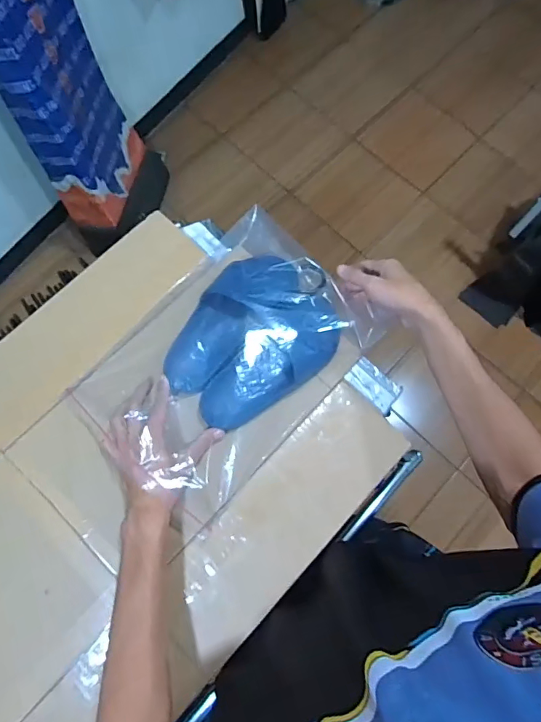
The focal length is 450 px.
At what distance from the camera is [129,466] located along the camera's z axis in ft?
1.779

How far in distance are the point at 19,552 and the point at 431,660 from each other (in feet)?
1.665

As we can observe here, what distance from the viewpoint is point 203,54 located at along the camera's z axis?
1.928 metres

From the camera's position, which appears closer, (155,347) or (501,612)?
(501,612)

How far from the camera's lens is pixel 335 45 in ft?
6.774

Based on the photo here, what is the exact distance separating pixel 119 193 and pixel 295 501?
1.400 m

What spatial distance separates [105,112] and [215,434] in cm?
144.1

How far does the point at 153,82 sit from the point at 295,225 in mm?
790

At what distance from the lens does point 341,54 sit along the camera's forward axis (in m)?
2.102

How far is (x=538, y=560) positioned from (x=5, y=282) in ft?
6.152

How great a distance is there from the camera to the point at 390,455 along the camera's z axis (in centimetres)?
60.3

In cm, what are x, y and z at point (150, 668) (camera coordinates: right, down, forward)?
(-12.0, 30.7, 44.7)

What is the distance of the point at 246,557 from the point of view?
1.832 feet

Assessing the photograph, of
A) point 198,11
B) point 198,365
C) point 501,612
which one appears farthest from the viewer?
point 198,11

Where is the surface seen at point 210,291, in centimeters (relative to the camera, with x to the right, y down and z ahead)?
(-8.0, -9.2, 59.4)

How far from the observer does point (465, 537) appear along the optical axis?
1.316 m

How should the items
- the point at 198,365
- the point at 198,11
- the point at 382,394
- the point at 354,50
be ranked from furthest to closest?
the point at 354,50 > the point at 198,11 > the point at 382,394 > the point at 198,365

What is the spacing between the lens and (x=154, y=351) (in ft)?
2.050

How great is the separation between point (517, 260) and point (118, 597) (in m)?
1.587

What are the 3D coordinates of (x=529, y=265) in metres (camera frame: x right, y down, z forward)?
(0.877, -0.325, 1.518)

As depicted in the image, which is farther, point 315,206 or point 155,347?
point 315,206

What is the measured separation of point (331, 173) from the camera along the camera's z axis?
188.1 centimetres
